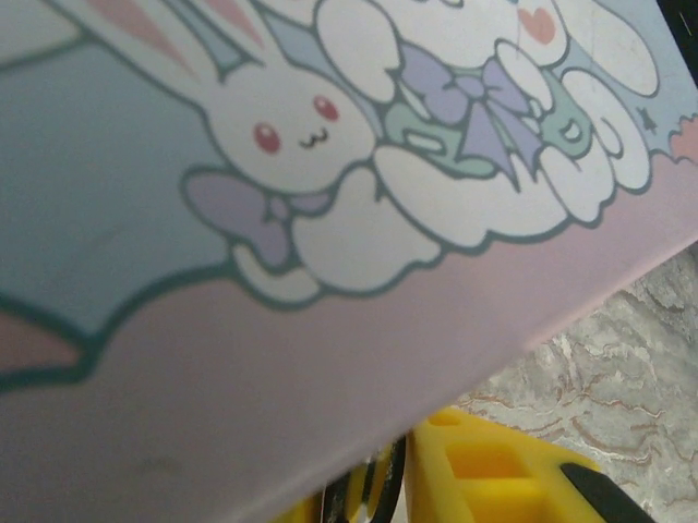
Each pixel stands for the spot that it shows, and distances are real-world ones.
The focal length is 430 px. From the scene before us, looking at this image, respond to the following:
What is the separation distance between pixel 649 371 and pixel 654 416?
2.1cm

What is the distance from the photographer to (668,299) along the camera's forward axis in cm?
22.9

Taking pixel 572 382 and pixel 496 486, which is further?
pixel 572 382

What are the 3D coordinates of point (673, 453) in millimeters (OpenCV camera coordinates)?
(140, 84, 186)

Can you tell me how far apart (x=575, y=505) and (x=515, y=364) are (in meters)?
0.099

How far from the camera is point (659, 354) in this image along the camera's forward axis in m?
0.206

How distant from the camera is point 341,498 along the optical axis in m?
0.075

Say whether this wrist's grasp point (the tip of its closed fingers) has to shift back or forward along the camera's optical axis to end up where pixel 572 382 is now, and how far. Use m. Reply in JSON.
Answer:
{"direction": "forward", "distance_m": 0.069}

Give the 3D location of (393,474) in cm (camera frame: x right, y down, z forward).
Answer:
(0.7, 3.9, 7.8)

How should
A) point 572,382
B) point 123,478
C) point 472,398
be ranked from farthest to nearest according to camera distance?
point 572,382 → point 472,398 → point 123,478

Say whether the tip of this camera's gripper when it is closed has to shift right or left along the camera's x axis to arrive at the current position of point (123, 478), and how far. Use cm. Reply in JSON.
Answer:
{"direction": "left", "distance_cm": 2.3}

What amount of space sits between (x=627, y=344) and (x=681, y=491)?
63 mm

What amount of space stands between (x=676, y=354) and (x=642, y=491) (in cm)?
8.3

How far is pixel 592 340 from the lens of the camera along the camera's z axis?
0.178 meters

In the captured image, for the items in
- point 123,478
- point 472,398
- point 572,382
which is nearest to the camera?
point 123,478

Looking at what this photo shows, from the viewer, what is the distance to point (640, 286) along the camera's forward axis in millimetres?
217

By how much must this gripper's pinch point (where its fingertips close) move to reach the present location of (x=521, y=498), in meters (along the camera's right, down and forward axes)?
(0.021, -0.003, -0.036)

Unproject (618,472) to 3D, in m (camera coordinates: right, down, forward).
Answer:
(0.101, 0.080, 0.161)

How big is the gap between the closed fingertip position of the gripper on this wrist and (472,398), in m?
0.054

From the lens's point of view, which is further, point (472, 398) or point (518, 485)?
point (472, 398)

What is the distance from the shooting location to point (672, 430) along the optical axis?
191mm

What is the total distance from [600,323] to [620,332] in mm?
16

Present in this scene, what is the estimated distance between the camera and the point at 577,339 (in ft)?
0.566

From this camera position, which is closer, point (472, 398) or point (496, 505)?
point (496, 505)

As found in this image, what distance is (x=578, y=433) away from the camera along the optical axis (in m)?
0.156

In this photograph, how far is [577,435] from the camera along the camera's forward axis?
0.508ft
